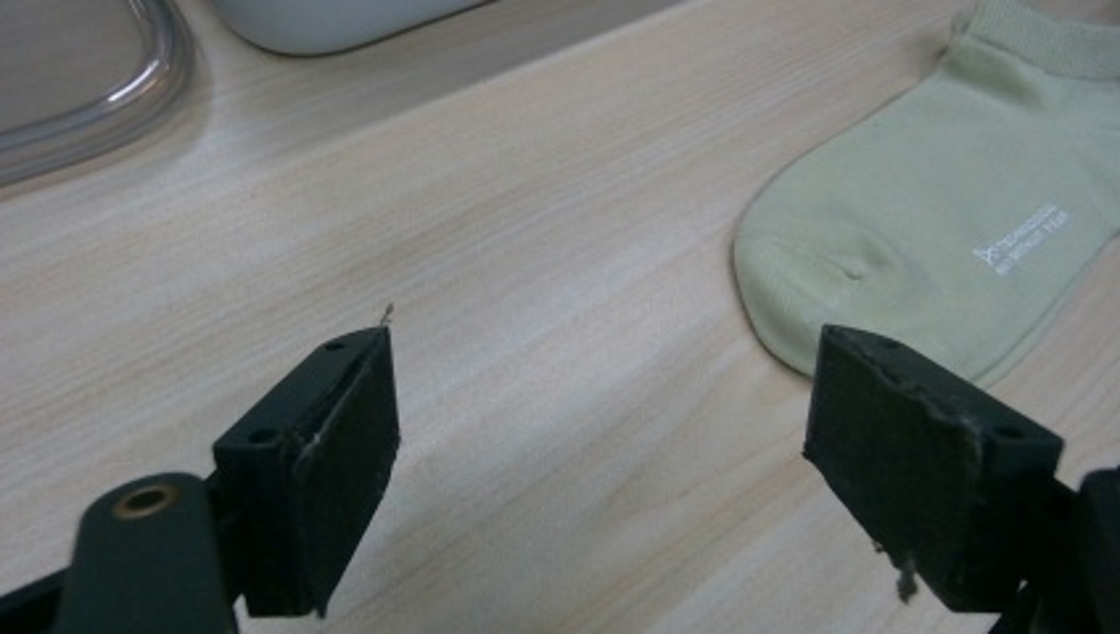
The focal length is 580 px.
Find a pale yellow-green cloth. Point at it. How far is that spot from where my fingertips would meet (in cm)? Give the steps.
Where the fingertips would meet: at (609, 355), depth ≈ 11.4 cm
Pale yellow-green cloth: at (923, 236), depth ≈ 17.4 cm
Forward = object depth − fingertip depth = 17.4 − 11.4 = 6.0 cm
Right of the fingertips ≈ 10.1 cm
Down from the fingertips ≈ -3.2 cm
Straight-line distance = √(forward² + right² + down²) = √(6.0² + 10.1² + (-3.2)²) = 12.2 cm
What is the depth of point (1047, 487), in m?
0.062
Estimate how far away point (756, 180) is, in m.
0.176
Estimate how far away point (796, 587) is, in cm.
12.1
